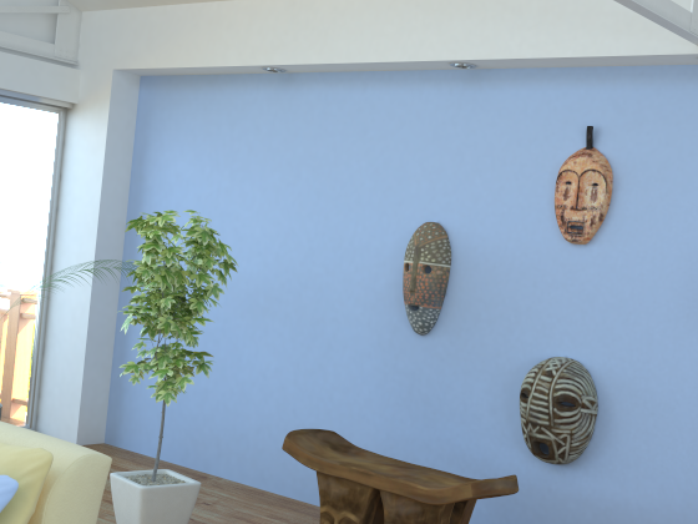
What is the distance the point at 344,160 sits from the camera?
5.61m

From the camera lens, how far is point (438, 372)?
5.16 metres

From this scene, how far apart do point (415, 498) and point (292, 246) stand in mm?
1919

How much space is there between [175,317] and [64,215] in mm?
2257

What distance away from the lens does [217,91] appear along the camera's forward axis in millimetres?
6234

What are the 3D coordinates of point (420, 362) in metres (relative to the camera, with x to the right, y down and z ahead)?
(0.34, 0.48, 5.23)

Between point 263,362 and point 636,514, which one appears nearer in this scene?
point 636,514

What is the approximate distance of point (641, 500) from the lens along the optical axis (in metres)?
4.47

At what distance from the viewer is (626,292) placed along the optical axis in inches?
180

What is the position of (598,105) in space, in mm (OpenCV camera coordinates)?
(1072, -671, 4696)

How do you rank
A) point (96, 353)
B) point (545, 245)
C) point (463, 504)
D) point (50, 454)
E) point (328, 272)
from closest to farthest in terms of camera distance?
point (50, 454)
point (463, 504)
point (545, 245)
point (328, 272)
point (96, 353)

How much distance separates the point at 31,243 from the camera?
6.70 metres

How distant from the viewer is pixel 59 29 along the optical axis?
21.7 feet

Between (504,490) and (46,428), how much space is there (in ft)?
11.6

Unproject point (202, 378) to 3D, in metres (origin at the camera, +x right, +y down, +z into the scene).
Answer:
(-0.81, 0.65, 6.19)

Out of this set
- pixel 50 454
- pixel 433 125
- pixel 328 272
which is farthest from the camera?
pixel 328 272

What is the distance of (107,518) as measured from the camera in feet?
16.4

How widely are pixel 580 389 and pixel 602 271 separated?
512mm

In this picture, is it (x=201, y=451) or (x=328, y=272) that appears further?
(x=201, y=451)

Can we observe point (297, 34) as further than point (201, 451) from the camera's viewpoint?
No

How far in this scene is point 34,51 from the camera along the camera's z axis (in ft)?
21.4

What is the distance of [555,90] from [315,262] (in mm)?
1570

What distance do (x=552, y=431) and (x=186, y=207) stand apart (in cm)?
270
